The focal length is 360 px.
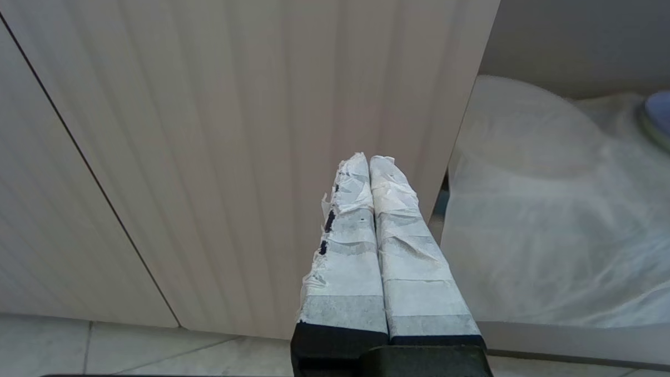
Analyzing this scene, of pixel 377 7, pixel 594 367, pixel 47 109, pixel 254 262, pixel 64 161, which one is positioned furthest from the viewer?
pixel 594 367

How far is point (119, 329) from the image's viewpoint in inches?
30.85

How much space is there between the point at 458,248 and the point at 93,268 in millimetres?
546

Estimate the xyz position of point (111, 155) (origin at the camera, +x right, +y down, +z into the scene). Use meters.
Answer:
(-0.243, -0.036, 0.397)

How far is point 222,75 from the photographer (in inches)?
12.67

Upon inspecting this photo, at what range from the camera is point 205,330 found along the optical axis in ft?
2.24

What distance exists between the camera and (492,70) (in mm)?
658

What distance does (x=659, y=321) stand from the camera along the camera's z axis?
540 millimetres

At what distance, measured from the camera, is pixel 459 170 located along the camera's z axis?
1.476 feet

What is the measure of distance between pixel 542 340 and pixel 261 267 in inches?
21.46

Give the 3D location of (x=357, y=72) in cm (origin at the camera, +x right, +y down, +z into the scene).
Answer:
(1.9, -9.9, 31.1)

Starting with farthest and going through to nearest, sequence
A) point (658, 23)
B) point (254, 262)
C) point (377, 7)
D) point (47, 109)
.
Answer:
1. point (658, 23)
2. point (254, 262)
3. point (47, 109)
4. point (377, 7)

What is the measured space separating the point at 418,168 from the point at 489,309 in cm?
33.8

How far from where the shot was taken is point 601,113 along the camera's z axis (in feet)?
1.83

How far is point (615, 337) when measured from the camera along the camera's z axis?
0.65 metres

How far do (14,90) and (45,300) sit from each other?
468 millimetres

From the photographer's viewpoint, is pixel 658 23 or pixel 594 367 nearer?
pixel 658 23

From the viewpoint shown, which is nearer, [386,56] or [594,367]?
[386,56]

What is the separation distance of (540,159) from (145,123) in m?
0.47

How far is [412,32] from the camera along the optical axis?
0.935 ft

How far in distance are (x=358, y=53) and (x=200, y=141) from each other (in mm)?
185

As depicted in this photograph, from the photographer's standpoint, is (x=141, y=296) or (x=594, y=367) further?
(x=594, y=367)

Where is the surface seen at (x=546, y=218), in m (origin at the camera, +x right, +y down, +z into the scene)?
(0.263, 0.037, 0.446)
